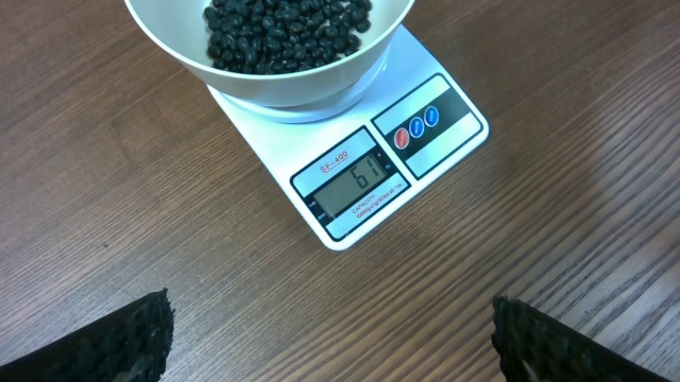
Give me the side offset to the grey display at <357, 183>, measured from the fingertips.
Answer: Right by 12 millimetres
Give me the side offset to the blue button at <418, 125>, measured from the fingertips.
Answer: Right by 56 millimetres
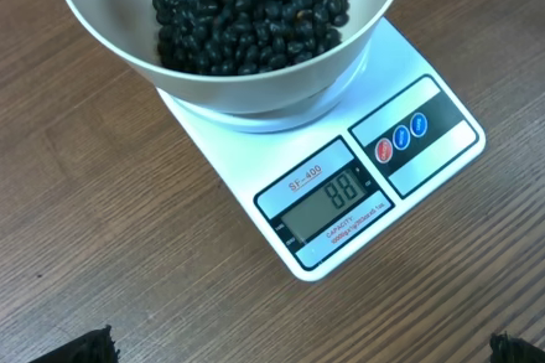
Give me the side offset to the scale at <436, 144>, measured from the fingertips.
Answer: Right by 78 millimetres
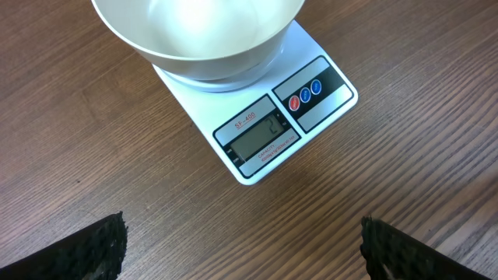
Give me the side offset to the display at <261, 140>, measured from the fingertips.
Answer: Right by 12 millimetres
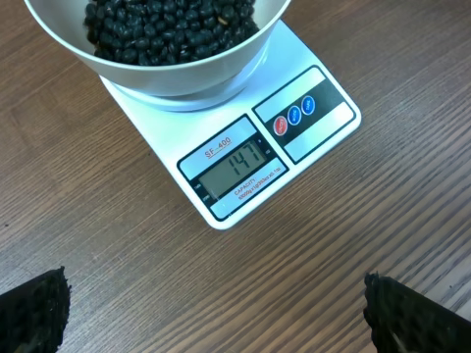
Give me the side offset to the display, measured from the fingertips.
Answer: Right by 11 millimetres
